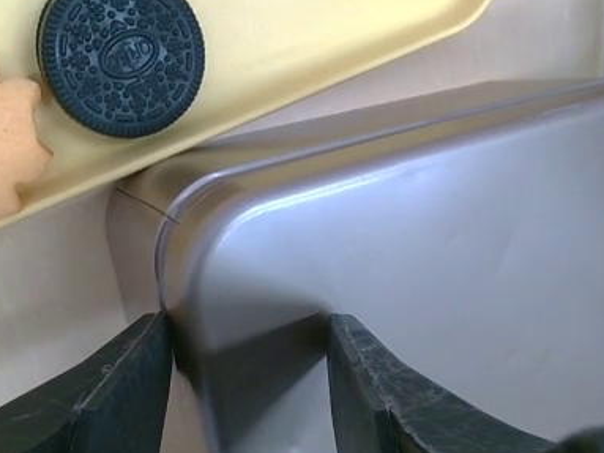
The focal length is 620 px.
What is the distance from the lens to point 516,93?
0.673 ft

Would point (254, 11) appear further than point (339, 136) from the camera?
Yes

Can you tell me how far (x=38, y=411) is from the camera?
8.4 cm

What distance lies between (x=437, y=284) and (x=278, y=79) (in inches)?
3.44

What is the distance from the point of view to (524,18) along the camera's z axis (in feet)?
0.843

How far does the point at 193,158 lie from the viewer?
172 mm

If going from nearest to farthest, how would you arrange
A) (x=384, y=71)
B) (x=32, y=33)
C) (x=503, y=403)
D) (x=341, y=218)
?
1. (x=341, y=218)
2. (x=32, y=33)
3. (x=503, y=403)
4. (x=384, y=71)

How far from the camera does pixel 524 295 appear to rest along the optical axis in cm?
18.4

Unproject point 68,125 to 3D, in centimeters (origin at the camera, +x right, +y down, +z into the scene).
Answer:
(-6.6, -2.8, 17.2)

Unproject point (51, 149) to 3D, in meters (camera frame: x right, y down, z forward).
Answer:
(-0.070, -0.022, 0.170)

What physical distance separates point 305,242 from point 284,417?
44mm

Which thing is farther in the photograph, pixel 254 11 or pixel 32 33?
pixel 254 11

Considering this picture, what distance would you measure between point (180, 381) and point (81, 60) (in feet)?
0.288

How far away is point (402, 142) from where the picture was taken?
0.521 feet

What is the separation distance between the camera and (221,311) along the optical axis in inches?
5.31

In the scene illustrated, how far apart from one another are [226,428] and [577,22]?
0.231 metres

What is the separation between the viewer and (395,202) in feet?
0.498

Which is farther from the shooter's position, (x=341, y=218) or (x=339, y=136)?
(x=339, y=136)

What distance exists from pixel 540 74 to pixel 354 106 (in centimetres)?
9.5

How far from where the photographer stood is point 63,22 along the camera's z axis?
0.519 ft

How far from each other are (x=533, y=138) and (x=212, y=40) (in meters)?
0.099

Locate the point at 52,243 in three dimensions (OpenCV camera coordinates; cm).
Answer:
(-7.4, 0.5, 18.0)

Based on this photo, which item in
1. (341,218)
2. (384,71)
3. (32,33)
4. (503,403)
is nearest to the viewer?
(341,218)
